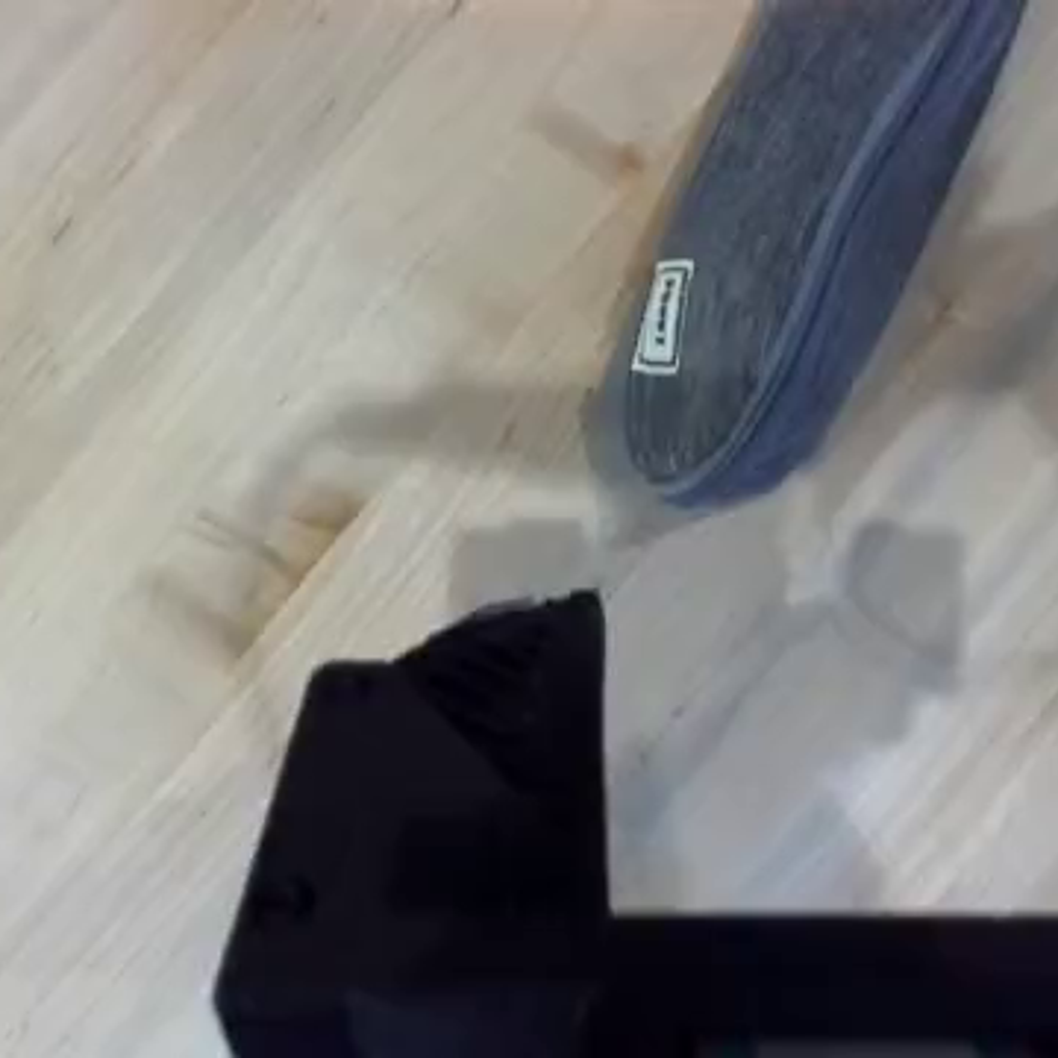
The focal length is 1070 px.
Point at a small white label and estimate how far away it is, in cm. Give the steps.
Location: (665, 318)
Endpoints: (652, 375), (670, 259)
Apparent size = sqrt((670 - 652)^2 + (375 - 259)^2) = 117 px
Real size ≈ 4.0 cm
Depth = focal length * real size / apparent size = 1070 * 4.0 / 117 = 36.6 cm
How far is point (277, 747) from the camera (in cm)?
39.1
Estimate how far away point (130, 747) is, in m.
0.388
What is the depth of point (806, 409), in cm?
33.6
